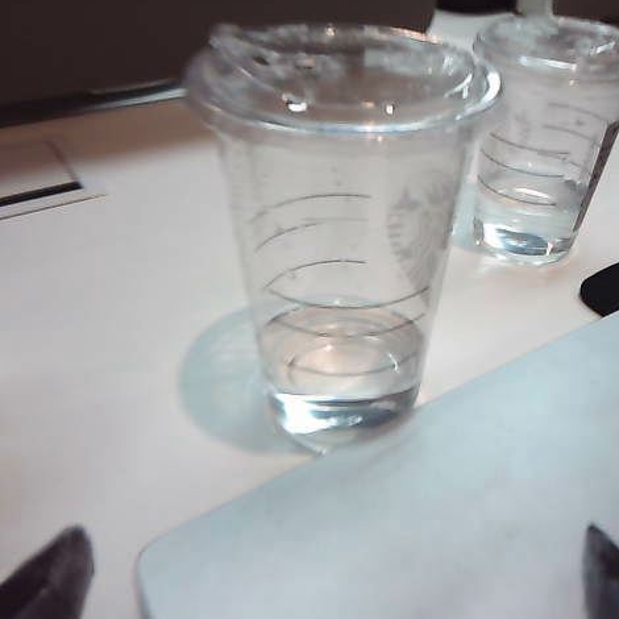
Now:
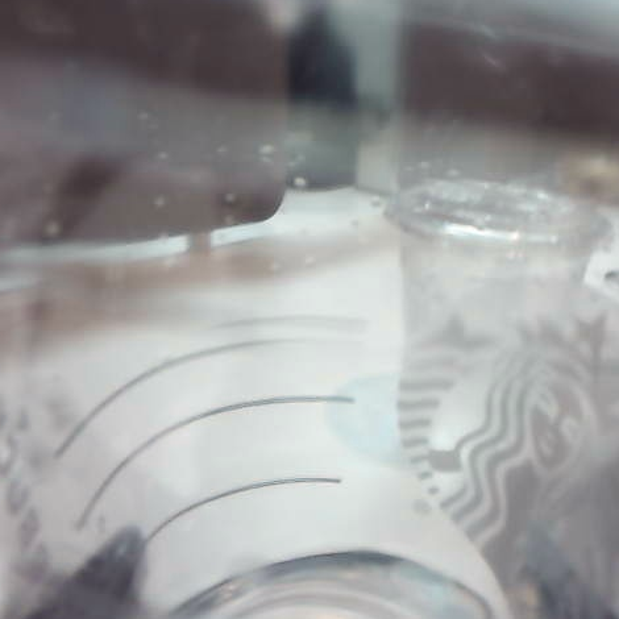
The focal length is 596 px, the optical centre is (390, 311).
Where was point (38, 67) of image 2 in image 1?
out of view
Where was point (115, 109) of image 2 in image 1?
out of view
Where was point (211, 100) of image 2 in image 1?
out of view
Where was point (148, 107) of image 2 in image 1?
out of view
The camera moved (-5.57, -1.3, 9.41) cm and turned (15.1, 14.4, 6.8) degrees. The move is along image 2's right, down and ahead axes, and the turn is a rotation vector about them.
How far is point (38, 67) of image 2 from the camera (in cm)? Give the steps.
Same point in image 1: out of view, so can't triangulate
Depth ≈ 39.6 cm
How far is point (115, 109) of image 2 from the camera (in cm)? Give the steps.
Same point in image 1: out of view, so can't triangulate
Depth ≈ 44.9 cm
